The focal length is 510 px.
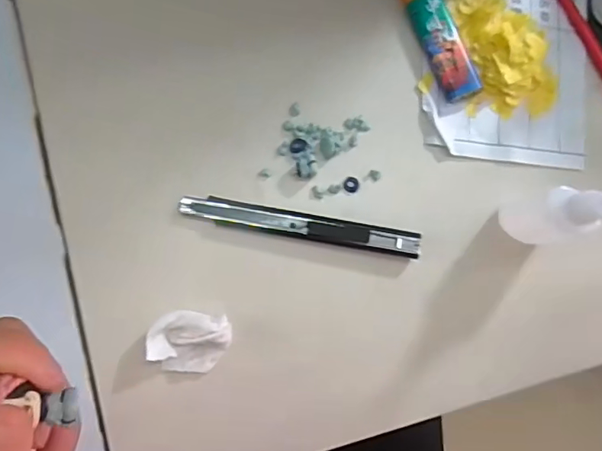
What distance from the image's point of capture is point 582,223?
0.833 feet

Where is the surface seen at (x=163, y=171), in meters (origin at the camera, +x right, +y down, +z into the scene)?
(-0.077, -0.030, 0.285)

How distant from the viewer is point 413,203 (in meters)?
0.302

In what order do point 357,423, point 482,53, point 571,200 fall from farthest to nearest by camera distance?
point 482,53 > point 357,423 > point 571,200

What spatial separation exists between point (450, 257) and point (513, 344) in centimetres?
6.1

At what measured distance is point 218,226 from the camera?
11.06 inches

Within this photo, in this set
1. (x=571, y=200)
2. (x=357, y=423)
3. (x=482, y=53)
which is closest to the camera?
(x=571, y=200)

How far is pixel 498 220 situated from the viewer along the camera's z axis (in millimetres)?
306

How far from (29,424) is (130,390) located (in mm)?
114

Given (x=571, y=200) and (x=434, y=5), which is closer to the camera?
(x=571, y=200)

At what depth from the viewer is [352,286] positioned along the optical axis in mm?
287

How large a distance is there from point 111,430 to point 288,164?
17.0 cm

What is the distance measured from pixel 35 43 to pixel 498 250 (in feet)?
0.944

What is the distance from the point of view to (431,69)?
1.017ft

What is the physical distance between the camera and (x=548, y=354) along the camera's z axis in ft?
0.954

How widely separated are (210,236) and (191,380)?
7.7cm

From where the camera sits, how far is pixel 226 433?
10.67 inches

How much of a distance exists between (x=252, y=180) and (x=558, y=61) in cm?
21.1

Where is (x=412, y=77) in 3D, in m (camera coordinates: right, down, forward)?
(0.068, -0.090, 0.310)

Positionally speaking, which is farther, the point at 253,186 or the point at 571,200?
the point at 253,186

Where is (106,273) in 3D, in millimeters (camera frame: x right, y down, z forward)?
(-104, 26, 271)

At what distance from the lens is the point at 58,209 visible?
0.271 m
